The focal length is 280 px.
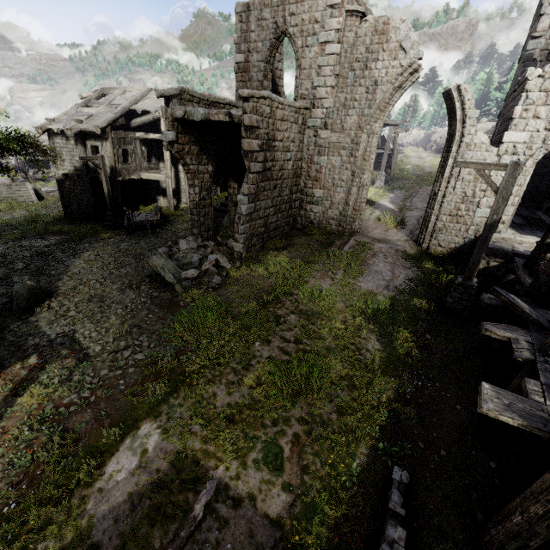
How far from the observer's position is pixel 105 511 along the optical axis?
15.0ft

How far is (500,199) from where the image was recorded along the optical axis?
25.3 ft

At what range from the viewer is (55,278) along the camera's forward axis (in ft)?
37.9

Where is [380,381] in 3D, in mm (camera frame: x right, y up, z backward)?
(2650, -2693, -6922)

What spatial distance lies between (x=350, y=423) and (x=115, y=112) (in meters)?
22.2

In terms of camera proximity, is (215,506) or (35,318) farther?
(35,318)

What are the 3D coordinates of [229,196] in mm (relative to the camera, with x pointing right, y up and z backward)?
(-2624, 4488, -15695)

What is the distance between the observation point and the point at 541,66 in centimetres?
1325

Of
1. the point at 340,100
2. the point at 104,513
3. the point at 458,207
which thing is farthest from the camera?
the point at 340,100

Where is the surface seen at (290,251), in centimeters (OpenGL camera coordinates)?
(78, 115, -1341)

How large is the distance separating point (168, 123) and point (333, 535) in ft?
44.5

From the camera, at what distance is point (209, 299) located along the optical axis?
9.39m

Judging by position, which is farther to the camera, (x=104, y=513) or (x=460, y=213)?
(x=460, y=213)

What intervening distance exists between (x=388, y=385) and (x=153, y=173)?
21479 millimetres

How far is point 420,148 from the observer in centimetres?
5397

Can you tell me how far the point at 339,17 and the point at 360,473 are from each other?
16.2 m

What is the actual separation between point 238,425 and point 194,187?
35.4 ft

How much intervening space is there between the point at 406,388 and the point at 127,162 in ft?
71.9

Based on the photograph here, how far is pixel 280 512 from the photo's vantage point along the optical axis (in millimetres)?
4570

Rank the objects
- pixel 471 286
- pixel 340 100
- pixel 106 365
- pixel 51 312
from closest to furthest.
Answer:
pixel 106 365 < pixel 471 286 < pixel 51 312 < pixel 340 100

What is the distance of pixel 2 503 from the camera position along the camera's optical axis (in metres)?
4.75

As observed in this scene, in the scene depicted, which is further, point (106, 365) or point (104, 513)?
point (106, 365)

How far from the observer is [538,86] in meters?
9.84
